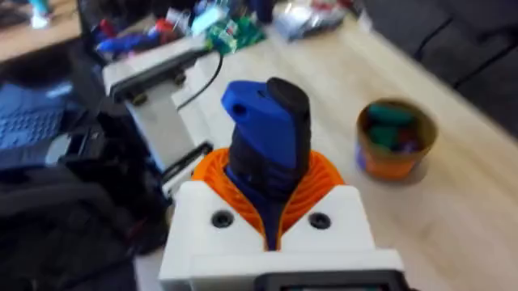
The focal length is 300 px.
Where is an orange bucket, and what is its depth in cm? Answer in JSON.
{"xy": [396, 162], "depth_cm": 52.5}
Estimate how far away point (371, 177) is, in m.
0.595
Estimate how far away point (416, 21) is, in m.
2.267
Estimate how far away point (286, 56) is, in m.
0.881
